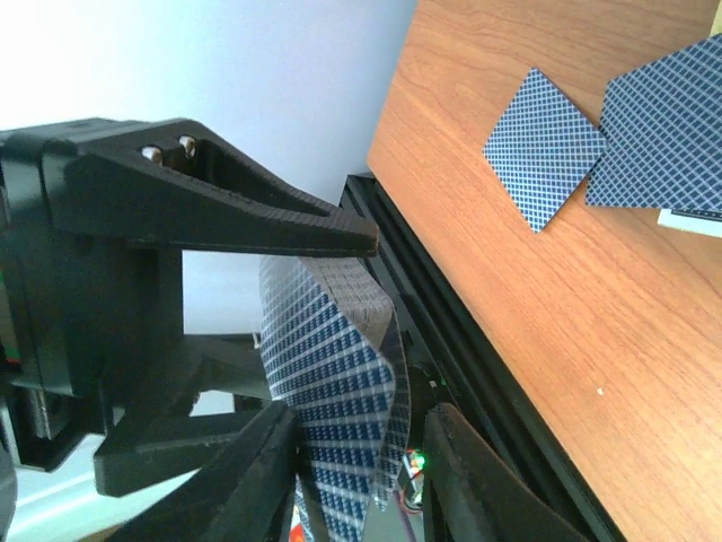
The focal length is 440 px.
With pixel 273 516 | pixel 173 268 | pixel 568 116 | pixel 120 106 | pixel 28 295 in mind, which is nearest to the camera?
pixel 273 516

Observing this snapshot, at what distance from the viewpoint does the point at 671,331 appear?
18.5 cm

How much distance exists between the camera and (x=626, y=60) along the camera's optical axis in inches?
8.24

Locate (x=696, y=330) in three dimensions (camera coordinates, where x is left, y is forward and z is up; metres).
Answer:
(-0.135, 0.176, -0.024)

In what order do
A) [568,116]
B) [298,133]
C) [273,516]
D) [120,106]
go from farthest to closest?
1. [298,133]
2. [120,106]
3. [568,116]
4. [273,516]

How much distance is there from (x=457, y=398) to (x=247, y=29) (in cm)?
38.3

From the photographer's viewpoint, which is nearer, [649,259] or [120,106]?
[649,259]

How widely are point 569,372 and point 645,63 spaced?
0.498 ft

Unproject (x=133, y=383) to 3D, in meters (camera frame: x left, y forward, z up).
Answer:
(0.076, 0.146, -0.038)

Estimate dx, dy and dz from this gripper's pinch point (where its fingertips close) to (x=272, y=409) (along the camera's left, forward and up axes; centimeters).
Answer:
(1.8, -1.1, 0.7)

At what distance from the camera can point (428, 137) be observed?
0.37 m

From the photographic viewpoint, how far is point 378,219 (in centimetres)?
46.3

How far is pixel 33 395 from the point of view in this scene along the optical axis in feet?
0.41

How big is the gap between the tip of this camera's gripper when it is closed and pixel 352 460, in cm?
0.7

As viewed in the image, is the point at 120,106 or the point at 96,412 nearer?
the point at 96,412

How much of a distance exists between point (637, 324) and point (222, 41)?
421 millimetres

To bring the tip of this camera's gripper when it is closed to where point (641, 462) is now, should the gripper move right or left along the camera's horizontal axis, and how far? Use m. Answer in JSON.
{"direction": "right", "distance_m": 0.123}

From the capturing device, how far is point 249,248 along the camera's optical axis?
11.2 centimetres

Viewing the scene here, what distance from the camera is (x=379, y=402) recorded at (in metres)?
0.09

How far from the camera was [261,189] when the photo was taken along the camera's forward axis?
13.7 cm

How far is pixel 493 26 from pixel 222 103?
0.929 ft

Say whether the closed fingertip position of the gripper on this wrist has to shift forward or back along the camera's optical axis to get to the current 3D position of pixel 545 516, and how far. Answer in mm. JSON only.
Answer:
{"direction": "back", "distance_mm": 42}

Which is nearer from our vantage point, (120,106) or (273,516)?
(273,516)

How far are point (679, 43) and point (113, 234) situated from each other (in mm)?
230

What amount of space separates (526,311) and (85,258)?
0.740 ft

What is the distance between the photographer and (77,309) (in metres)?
0.12

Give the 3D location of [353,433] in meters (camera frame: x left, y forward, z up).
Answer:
(0.002, 0.092, -0.034)
